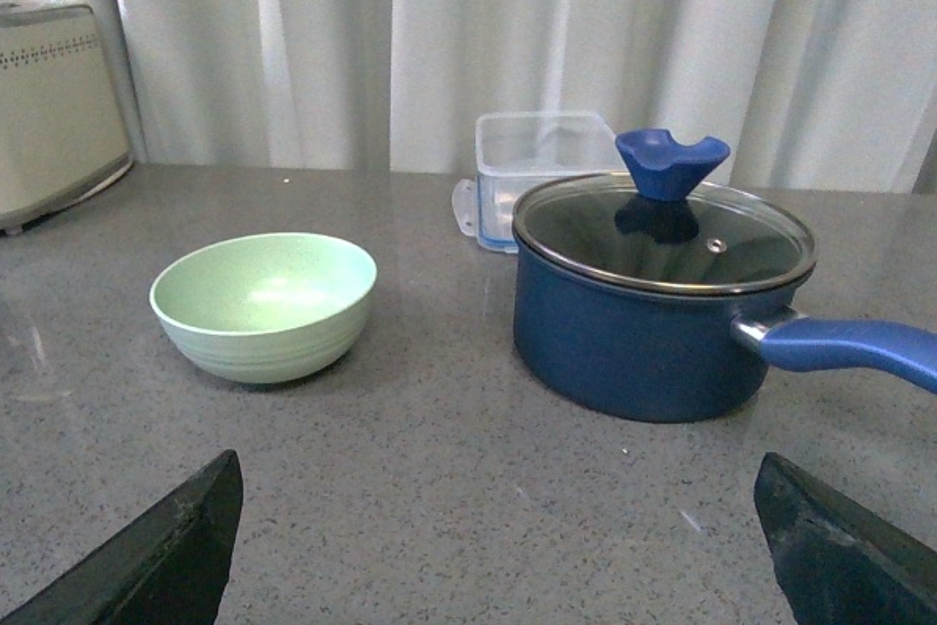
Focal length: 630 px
(1) To put the blue knob where the green bowl located at (262, 308) is, should it go right or left in the photo?
(1) right
(2) left
Solution: (2)
(2) To get to the blue knob, does the green bowl located at (262, 308) need to travel up or down in the frame?
(1) down
(2) up
Solution: (2)
